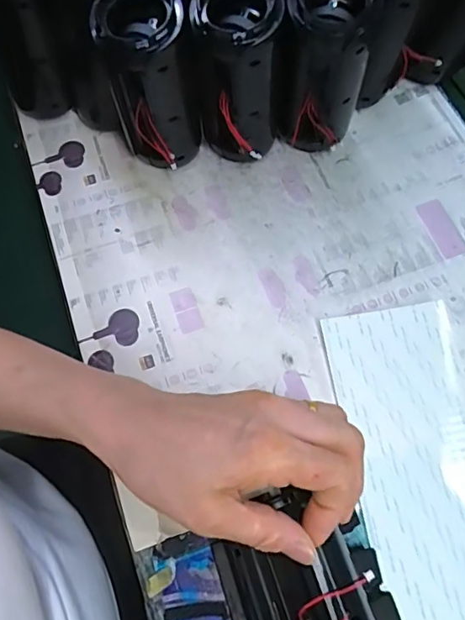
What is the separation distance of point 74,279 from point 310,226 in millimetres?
202

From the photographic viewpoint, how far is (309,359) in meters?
0.387

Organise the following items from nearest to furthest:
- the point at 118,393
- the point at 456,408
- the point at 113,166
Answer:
1. the point at 118,393
2. the point at 456,408
3. the point at 113,166

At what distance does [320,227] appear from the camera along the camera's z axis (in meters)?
0.431

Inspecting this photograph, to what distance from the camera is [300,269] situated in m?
0.415

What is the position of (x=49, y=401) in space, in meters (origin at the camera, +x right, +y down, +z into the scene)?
(-0.101, 0.050, 0.280)

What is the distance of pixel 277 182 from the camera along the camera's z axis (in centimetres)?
45.0

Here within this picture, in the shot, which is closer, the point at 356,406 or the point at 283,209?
the point at 356,406

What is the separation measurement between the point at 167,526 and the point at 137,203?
0.260 m

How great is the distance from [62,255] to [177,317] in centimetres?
11.4

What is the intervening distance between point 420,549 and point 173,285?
0.256 metres

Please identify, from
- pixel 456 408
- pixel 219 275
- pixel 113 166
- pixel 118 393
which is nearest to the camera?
pixel 118 393

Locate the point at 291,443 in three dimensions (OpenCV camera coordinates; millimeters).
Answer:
(29, 67, 256)

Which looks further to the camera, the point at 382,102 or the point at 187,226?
the point at 382,102

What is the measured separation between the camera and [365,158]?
0.462 metres

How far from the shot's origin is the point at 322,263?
0.418 m

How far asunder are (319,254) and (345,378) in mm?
107

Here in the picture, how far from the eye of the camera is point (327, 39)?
34.0 centimetres

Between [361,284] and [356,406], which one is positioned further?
[361,284]

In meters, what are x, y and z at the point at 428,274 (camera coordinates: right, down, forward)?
(0.159, -0.029, 0.416)

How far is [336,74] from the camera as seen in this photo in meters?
0.364

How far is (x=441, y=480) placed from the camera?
0.352 metres

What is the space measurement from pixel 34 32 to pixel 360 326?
13.27 inches
